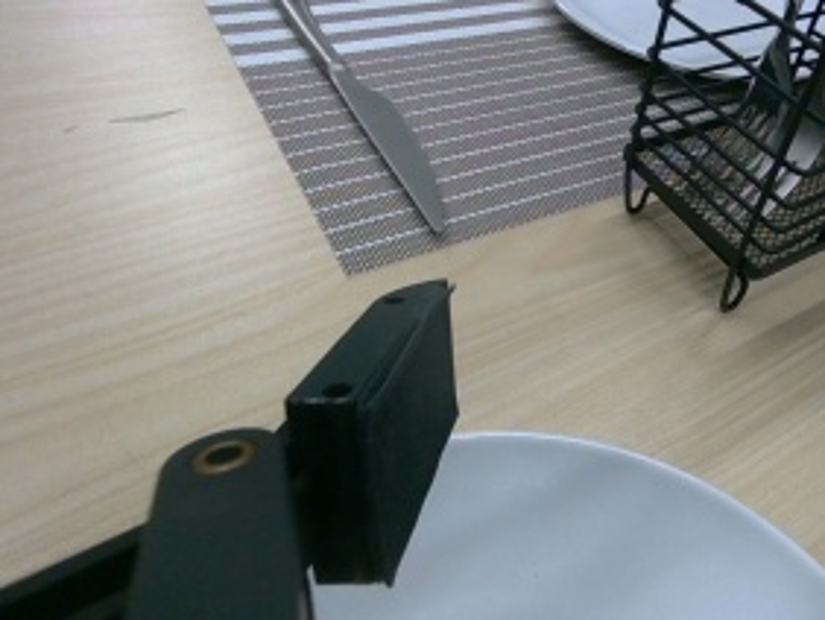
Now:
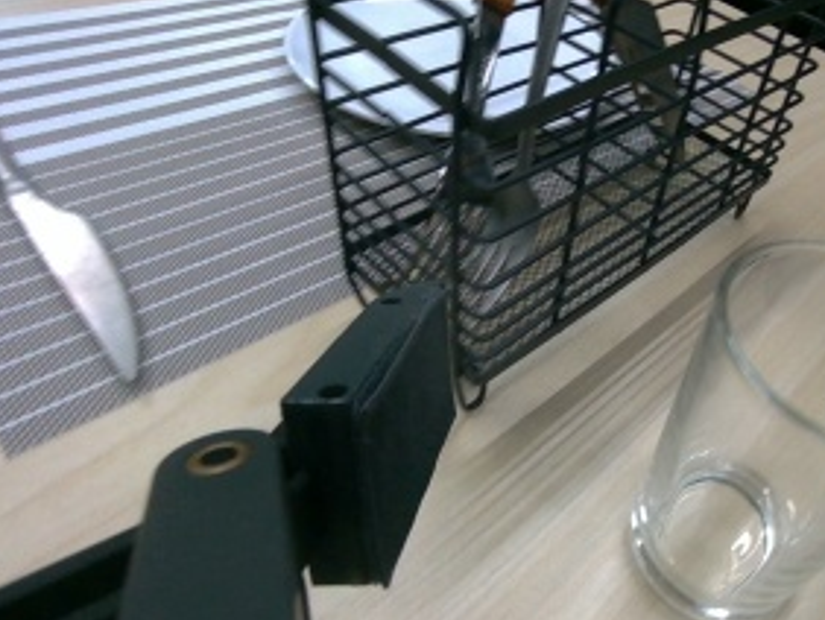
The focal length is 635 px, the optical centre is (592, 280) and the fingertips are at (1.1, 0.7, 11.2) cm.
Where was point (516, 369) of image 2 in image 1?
[773, 280]
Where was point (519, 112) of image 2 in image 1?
out of view
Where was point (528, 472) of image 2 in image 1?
[781, 373]
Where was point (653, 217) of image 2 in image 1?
out of view
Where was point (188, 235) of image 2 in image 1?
[471, 126]
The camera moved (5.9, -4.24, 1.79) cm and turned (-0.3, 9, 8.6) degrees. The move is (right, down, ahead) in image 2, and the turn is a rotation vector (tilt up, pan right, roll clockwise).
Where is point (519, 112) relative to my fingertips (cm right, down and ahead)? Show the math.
Same point in image 1: out of view, so can't triangulate
Depth by eye ≈ 14.7 cm
Right of the camera = (x - centre x) * depth / focal length = (519 - 592) * 14.7 / 635 = -1.7 cm
Down from the camera = (y - centre y) * depth / focal length = (112 - 280) * 14.7 / 635 = -3.9 cm
Offset = (right, down, depth) - fingertips = (-1.7, -3.9, 14.7) - (1.1, 0.7, 11.2) = (-2.8, -4.6, 3.5) cm
Is that point where the fingertips would close? no
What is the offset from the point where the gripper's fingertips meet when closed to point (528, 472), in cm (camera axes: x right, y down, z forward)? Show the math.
Same point in image 1: (781, 373)
Lens distortion: small
Corrected for the turn = (781, 373) rotated by (0.3, -9, -8.6) degrees = (688, 346)
Disparity in x = 688 - 528 = 160 px
Pixels from centre = 688 - 592 = 96 px
Depth = (focal length * move right - pixels from centre * move ahead) / disparity = (635 * 5.9 - 96 * 1.79) / 160 = (3746.5 - 171.84) / 160 = 3574.66 / 160 = 22.3 cm
Right of the camera = (x - centre x) * depth / focal length = (528 - 592) * 22.3 / 635 = -2.2 cm
Down from the camera = (y - centre y) * depth / focal length = (472 - 280) * 22.3 / 635 = 6.7 cm
Offset = (right, down, depth) - fingertips = (-2.2, 6.7, 22.3) - (1.1, 0.7, 11.2) = (-3.3, 6.0, 11.1) cm
Is that point where the fingertips would close? no
